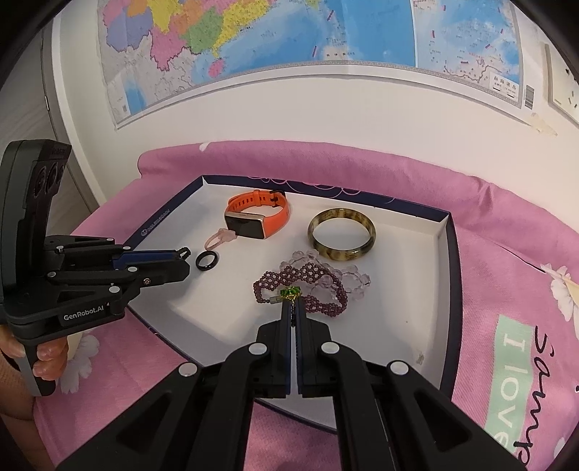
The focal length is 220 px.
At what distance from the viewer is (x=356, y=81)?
7.58 inches

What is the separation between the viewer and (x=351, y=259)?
179 mm

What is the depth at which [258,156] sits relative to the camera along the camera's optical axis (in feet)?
1.005

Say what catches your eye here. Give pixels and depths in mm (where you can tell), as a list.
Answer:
- small green charm (290, 292): 130 mm
- purple beaded bracelet (308, 286)
- map (290, 44)

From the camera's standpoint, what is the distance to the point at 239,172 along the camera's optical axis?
33.7cm

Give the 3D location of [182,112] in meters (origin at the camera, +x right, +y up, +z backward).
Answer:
(-0.209, 0.268, -0.331)

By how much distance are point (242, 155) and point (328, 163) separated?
14.0cm

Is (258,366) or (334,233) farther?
(334,233)

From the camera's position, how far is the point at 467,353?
0.355ft

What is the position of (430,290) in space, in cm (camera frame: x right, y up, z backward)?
(11.0, -3.1, -14.9)

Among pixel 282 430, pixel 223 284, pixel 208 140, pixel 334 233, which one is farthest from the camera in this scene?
pixel 208 140

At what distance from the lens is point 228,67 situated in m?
0.237

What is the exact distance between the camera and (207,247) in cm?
21.2

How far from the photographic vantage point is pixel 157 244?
0.734 ft

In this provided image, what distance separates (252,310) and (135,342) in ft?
0.366

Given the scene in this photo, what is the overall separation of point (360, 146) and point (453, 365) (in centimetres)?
25.6

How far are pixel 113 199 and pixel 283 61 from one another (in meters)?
0.447

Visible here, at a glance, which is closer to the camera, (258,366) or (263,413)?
(258,366)
